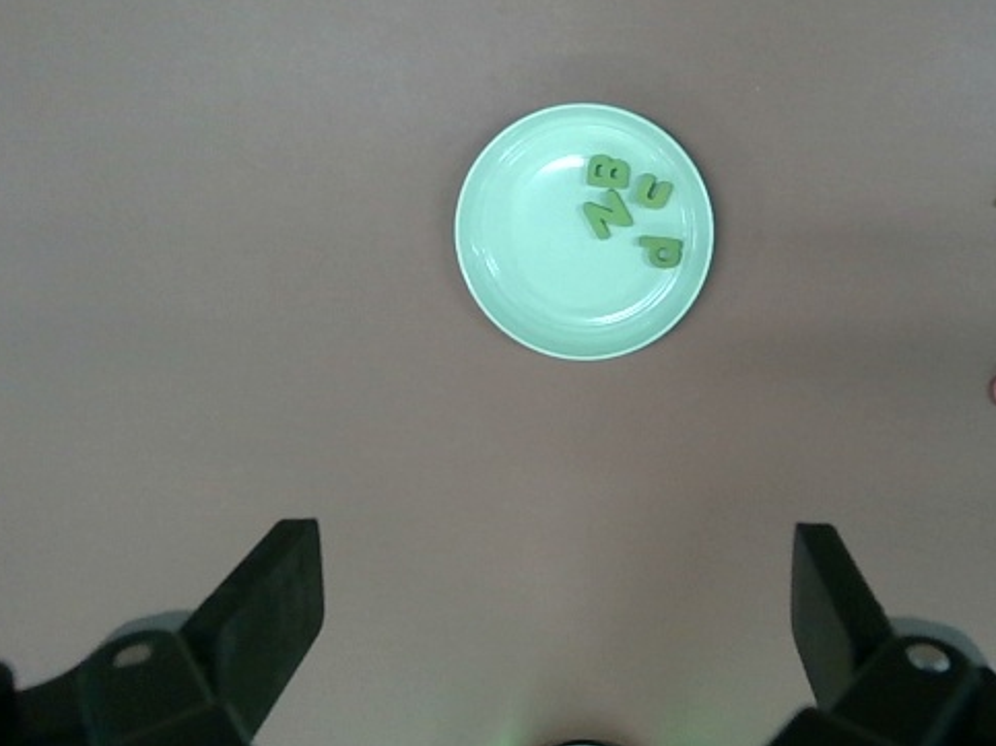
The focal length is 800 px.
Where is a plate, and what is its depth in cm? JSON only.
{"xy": [584, 225], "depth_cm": 63.7}
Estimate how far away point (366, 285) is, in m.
0.66
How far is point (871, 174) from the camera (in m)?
0.62
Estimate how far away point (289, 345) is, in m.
0.67
